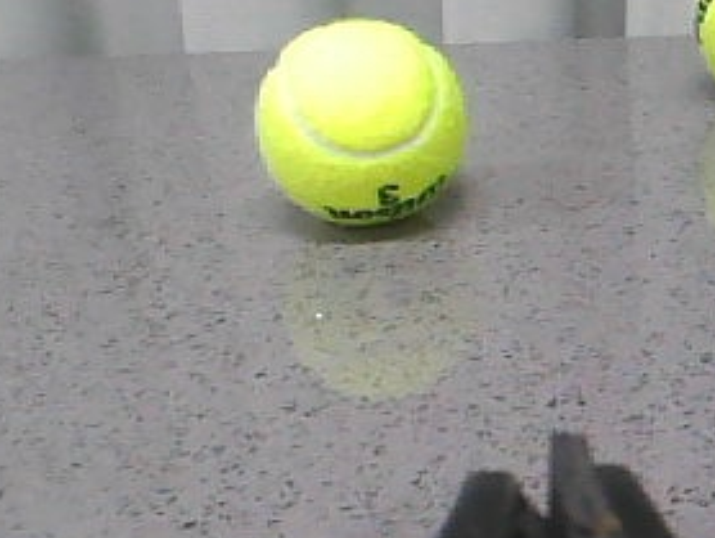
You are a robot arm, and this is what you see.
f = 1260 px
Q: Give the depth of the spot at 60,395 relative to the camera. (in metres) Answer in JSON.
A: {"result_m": 0.345}
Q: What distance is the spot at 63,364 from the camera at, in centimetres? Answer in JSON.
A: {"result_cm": 36.3}
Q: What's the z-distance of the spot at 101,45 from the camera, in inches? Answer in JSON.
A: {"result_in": 27.8}
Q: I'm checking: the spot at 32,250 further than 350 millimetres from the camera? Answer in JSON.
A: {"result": true}
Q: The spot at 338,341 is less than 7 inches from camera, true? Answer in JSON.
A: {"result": false}
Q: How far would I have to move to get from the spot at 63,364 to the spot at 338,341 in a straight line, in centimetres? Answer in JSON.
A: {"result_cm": 7.5}
